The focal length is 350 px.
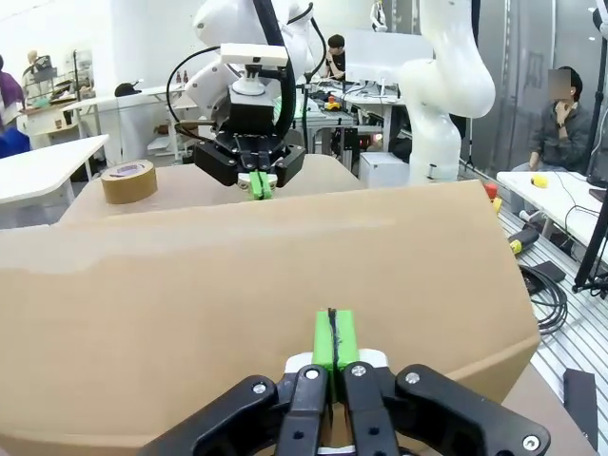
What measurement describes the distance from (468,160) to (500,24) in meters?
1.585

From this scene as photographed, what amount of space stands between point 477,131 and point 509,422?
4015 mm

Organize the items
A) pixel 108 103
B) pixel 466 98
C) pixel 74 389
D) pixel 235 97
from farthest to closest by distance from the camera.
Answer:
pixel 108 103 > pixel 466 98 > pixel 235 97 > pixel 74 389

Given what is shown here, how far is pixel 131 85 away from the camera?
266.7 cm

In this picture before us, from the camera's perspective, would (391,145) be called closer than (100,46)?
Yes

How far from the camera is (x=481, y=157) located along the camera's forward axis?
3.448m

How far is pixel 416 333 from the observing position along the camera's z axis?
0.177 metres

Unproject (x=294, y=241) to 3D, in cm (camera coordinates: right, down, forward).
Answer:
(-0.5, 0.8, 19.5)

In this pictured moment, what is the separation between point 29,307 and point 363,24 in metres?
4.844

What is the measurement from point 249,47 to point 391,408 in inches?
14.58

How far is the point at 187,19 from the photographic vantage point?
3.344 meters

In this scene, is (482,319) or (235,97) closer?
(482,319)

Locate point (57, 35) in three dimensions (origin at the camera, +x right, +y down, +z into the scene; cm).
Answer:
(-301.4, -237.9, 295.3)

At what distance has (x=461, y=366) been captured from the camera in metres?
0.170

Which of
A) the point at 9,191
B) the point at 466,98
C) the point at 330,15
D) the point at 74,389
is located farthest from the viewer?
the point at 330,15

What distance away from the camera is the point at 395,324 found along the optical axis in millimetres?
178

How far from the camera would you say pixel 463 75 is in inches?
21.81

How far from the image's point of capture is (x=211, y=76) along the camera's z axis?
1.264ft

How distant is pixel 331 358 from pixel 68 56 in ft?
15.383

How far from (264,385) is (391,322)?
100 millimetres

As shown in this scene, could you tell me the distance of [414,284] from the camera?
7.53 inches

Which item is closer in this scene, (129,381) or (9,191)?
(129,381)

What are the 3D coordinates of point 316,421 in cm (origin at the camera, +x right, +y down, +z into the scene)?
(0.3, 5.3, 8.4)
